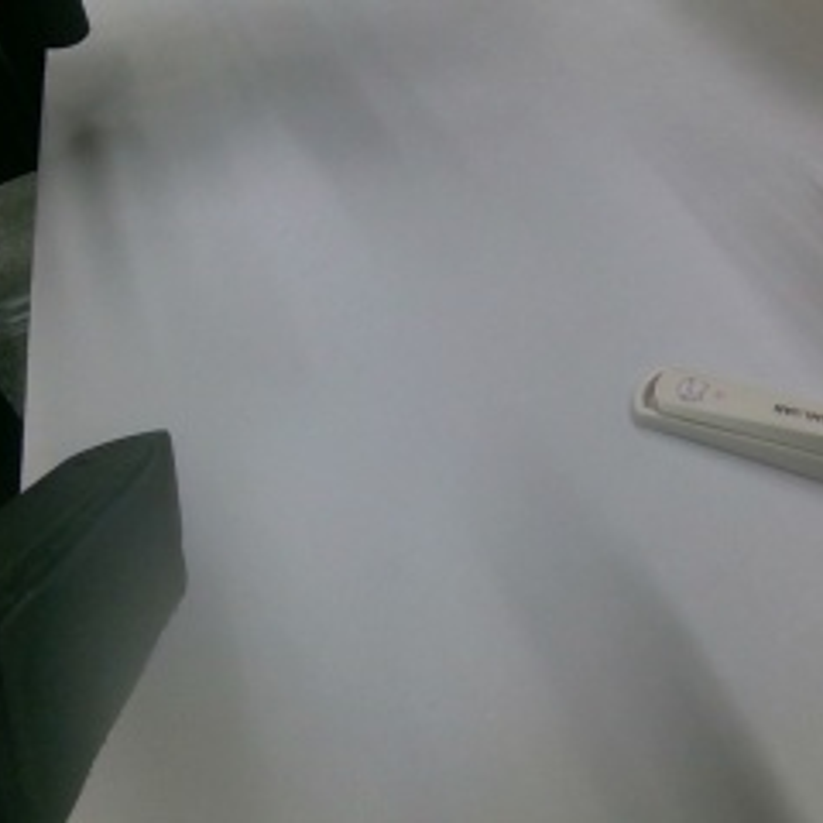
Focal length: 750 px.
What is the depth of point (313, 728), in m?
0.16
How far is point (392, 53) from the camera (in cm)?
30.0
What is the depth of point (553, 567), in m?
0.17
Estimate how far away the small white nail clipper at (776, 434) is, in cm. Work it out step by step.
True span ≈ 1.5 cm
Opposite edges: (770, 461), (785, 397)
Span in the image = sqrt((785 - 770)^2 + (461 - 397)^2) = 66 px
Distance from the camera = focal length * true span / span in the image = 750 * 1.5 / 66 = 17.0 cm
